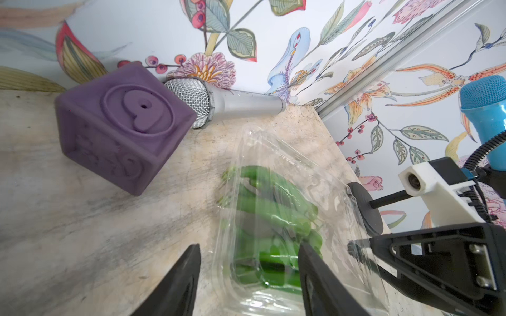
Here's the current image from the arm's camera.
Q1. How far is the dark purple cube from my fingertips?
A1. 0.10m.

